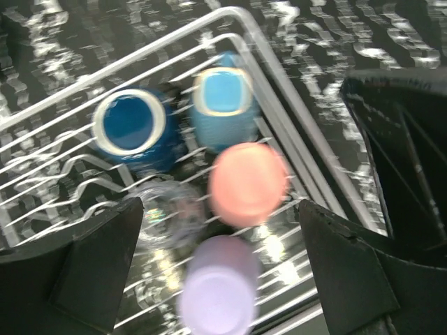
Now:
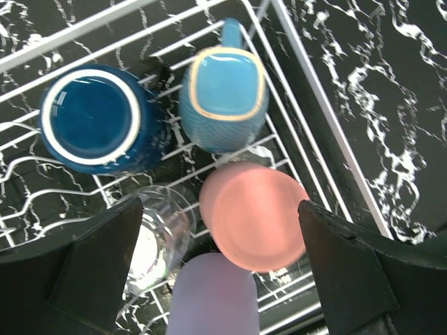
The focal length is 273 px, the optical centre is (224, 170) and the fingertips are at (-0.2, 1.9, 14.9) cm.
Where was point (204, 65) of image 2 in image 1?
[208, 79]
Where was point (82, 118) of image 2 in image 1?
[122, 123]
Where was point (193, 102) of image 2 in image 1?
[202, 105]
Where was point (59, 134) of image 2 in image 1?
[106, 133]
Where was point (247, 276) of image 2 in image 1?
[251, 253]
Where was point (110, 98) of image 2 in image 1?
[142, 109]
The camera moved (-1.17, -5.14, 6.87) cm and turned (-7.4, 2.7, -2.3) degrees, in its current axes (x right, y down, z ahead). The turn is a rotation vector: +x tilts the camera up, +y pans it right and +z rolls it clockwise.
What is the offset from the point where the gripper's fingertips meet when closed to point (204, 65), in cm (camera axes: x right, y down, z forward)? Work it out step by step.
Match in image 1: (208, 79)
Lens distortion: small
Corrected for the turn = (208, 79) rotated by (7.4, -2.7, 2.3) degrees = (198, 37)
Shift in y = 37 − 65 = -28 px
Pixels from centre = 37 − 170 = -133 px
Depth = (focal length × move down − pixels from centre × move ahead) / shift = (273 × (-5.14) − (-133) × 6.87) / (-28) = (-1403.22 − (-913.71)) / (-28) = -489.51 / (-28) = 17.5 cm
Right of the camera = (x − centre x) × depth / focal length = (204 − 224) × 17.5 / 273 = -1.3 cm
Down from the camera = (y − centre y) × depth / focal length = (65 − 170) × 17.5 / 273 = -6.7 cm
From the fingertips = (right, down, depth) − fingertips = (-1.3, -6.7, 17.5) − (-0.2, 1.9, 14.9) = (-1.1, -8.6, 2.6) cm
Would closing now pinch that exact spot? no
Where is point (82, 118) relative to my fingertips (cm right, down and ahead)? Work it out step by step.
Match in image 1: (122, 123)
Lens distortion: small
Corrected for the turn = (122, 123) rotated by (7.4, -2.7, 2.3) degrees = (106, 80)
Shift in y = 80 − 118 = -38 px
Pixels from centre = 80 − 170 = -90 px
Depth = (focal length × move down − pixels from centre × move ahead) / shift = (273 × (-5.14) − (-90) × 6.87) / (-38) = (-1403.22 − (-618.3)) / (-38) = -784.92 / (-38) = 20.7 cm
Right of the camera ≈ -11.0 cm
Down from the camera ≈ -3.9 cm
From the fingertips = (right, down, depth) − fingertips = (-11.0, -3.9, 20.7) − (-0.2, 1.9, 14.9) = (-10.8, -5.8, 5.8) cm
Would closing now pinch that exact spot? no
